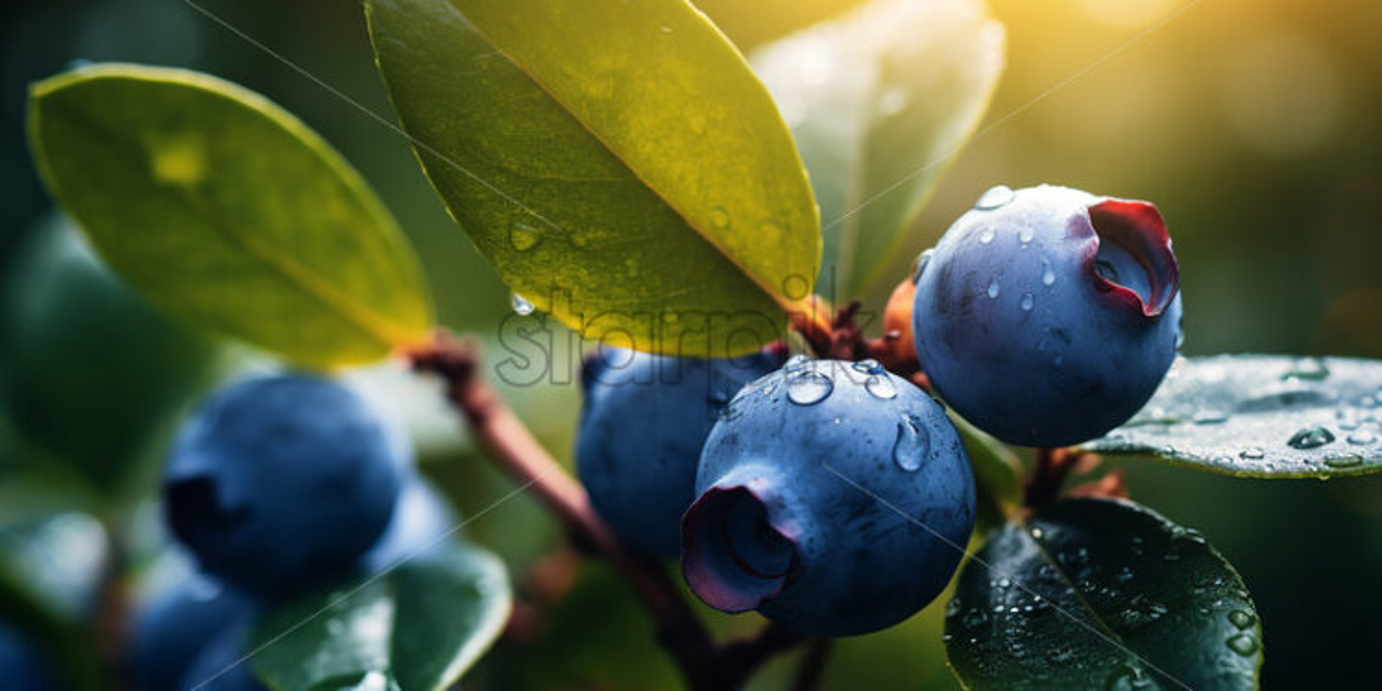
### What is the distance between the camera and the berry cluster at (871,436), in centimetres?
6.3 cm

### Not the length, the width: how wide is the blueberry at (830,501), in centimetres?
1.4 cm

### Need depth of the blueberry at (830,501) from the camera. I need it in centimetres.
6.2 cm

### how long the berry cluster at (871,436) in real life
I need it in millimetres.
30 mm

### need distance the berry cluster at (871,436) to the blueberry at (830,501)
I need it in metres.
0.004 m

